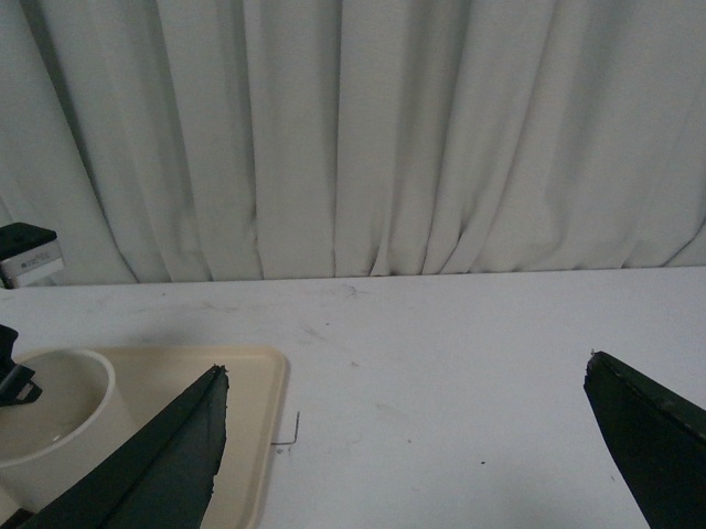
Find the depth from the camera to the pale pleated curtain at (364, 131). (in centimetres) 49
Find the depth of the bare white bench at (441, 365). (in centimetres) 49
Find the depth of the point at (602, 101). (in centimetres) 50
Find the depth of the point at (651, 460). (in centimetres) 8
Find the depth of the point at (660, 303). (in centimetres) 59
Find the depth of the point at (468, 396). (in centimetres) 45
